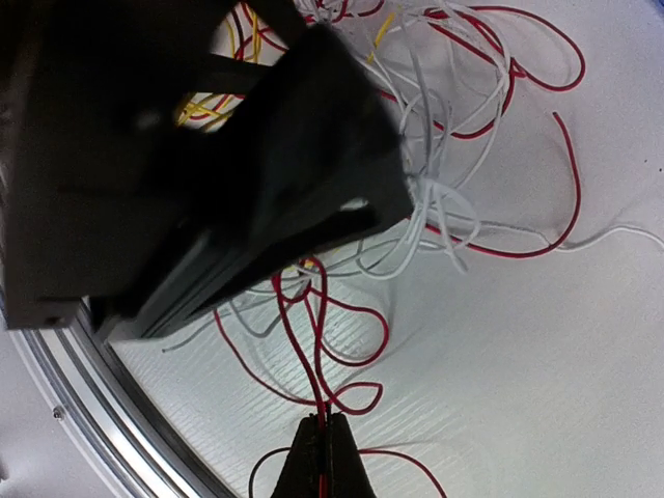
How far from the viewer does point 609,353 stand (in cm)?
12.5

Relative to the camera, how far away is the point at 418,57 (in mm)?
140

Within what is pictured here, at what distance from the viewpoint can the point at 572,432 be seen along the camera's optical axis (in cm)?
13.0

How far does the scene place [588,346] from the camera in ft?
0.42

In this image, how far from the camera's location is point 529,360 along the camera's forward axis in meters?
0.14

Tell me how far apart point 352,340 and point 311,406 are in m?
0.04

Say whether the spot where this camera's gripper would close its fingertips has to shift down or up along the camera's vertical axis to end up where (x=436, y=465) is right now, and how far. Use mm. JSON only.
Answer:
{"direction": "down", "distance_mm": 54}

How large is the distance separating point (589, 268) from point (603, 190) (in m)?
0.04

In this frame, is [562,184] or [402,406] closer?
[562,184]

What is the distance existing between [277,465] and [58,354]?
0.17m

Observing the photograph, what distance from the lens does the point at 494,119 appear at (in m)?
0.13

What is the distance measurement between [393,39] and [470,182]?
73mm

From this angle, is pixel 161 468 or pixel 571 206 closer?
pixel 571 206

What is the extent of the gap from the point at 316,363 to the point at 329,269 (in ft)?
0.15

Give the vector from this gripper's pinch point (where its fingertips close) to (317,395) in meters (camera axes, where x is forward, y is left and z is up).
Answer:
(0.067, 0.003, -0.017)

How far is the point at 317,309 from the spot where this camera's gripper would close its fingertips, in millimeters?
70

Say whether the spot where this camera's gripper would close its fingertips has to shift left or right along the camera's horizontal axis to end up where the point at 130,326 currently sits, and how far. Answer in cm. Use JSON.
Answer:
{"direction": "left", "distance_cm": 3.6}

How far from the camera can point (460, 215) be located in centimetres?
14.1

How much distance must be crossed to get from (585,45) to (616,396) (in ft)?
0.56

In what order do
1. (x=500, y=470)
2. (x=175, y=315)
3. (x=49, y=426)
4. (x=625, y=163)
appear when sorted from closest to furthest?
(x=175, y=315) → (x=625, y=163) → (x=500, y=470) → (x=49, y=426)

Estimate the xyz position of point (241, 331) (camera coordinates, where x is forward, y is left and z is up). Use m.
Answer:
(0.168, 0.041, -0.040)

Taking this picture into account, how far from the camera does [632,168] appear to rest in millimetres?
117

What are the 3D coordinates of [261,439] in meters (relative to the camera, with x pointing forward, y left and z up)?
(0.171, 0.034, -0.101)

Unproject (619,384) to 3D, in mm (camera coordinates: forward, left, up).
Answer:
(123, -143, -65)

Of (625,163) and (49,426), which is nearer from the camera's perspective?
(625,163)

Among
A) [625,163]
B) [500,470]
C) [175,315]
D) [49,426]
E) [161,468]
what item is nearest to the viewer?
[175,315]

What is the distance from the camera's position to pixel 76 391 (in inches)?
7.68
